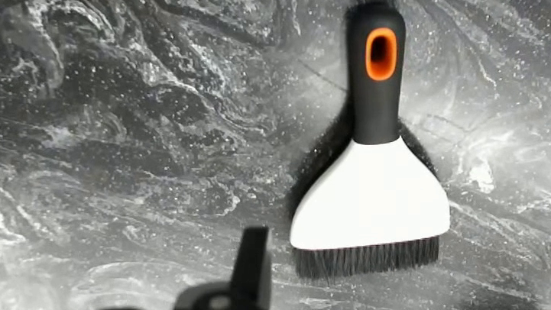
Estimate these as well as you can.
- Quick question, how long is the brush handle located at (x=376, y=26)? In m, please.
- 0.105 meters
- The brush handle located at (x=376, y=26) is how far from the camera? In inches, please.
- 14.7 inches
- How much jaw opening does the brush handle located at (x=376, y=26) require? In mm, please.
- 36 millimeters
